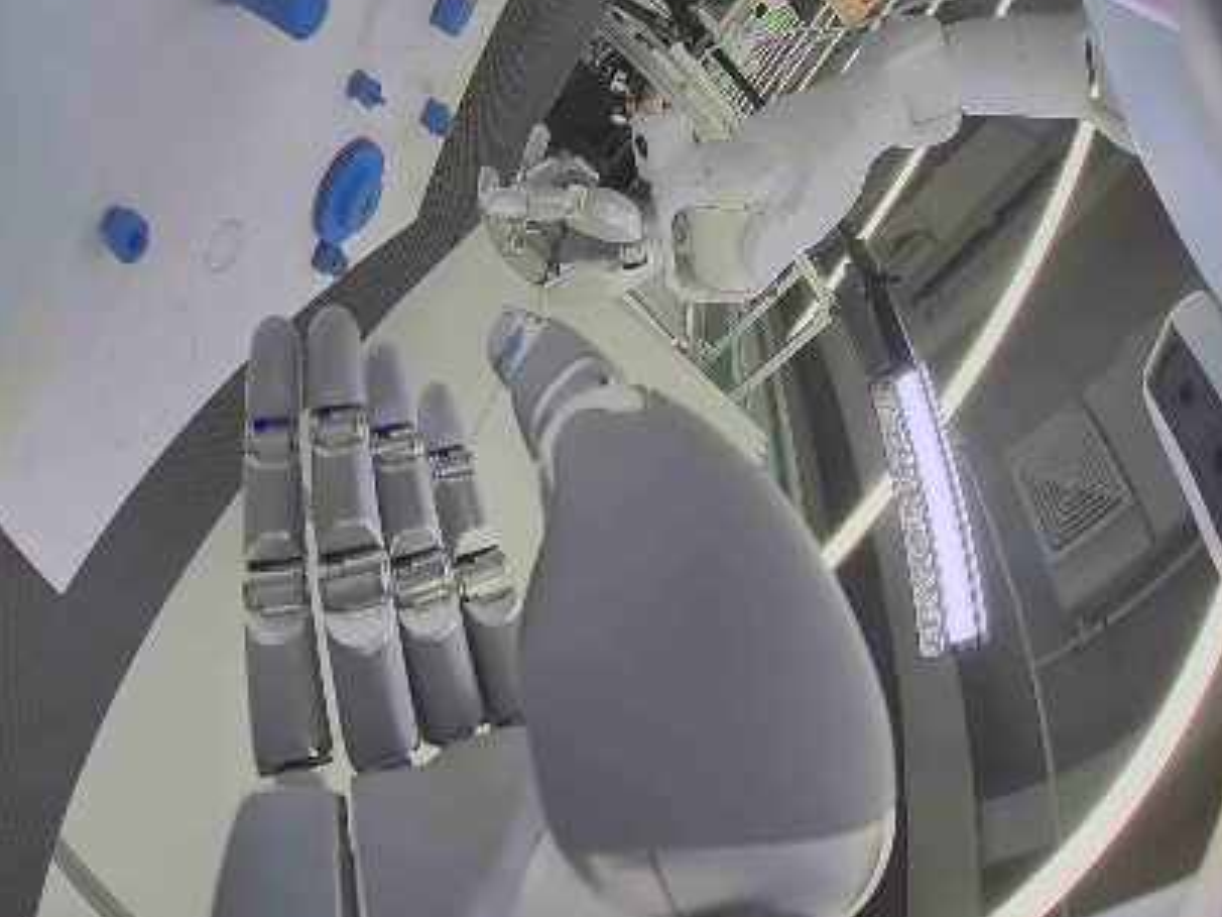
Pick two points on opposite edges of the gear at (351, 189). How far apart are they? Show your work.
Physical span ≈ 6.1 cm
Endpoints: (325, 243), (373, 146)
Span in pixels = √((373 − 325)² + (243 − 146)²) = 108 px
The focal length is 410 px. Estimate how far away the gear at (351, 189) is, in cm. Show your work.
Distance = focal length × physical span ÷ span in pixels = 410 × 6.1 ÷ 108 = 23.2 cm
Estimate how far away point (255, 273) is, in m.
0.19
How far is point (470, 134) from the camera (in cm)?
39.1
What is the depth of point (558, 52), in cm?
44.5
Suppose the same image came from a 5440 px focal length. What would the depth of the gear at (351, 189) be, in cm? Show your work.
Distance = focal length × physical span ÷ span in pixels = 5440 × 6.1 ÷ 108 = 307.3 cm
